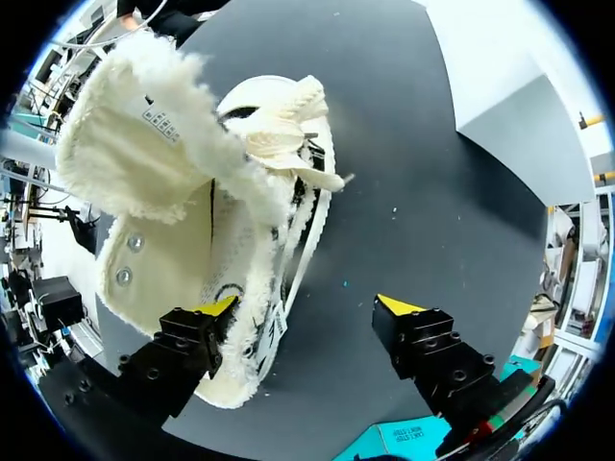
So how far away from us is the spot at pixel (365, 282) in this picture?
[a] 42 centimeters [b] 26 centimeters [c] 16 centimeters
[c] 16 centimeters
How far back from the lens is the spot at pixel (464, 177)?
[a] 16 centimeters [b] 5 centimeters [c] 9 centimeters
[a] 16 centimeters
camera to the spot at pixel (254, 61) distance pls
[a] 28 centimeters [b] 16 centimeters
[b] 16 centimeters
Measure how far the spot at pixel (329, 259) and the spot at pixel (464, 177) are from each other.
[a] 17 centimeters [b] 5 centimeters [c] 12 centimeters [d] 8 centimeters
[a] 17 centimeters
What's the range from the camera to the spot at pixel (474, 186)?
[a] 31 centimeters [b] 16 centimeters [c] 5 centimeters [d] 9 centimeters
[b] 16 centimeters
Is the spot at pixel (395, 260) in excess of 6.9 centimeters from the lens?
[a] No [b] Yes
[b] Yes
